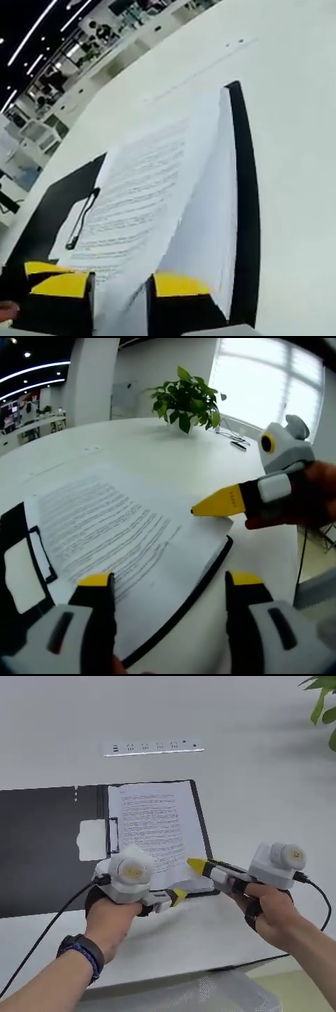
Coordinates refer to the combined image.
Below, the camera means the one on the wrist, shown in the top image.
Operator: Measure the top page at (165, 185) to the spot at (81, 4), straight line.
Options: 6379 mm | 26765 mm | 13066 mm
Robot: 6379 mm
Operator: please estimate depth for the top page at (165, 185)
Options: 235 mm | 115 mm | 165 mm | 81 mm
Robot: 235 mm
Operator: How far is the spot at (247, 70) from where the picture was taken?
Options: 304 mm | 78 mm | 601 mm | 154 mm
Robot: 304 mm
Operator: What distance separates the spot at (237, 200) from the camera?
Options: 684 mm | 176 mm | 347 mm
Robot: 176 mm
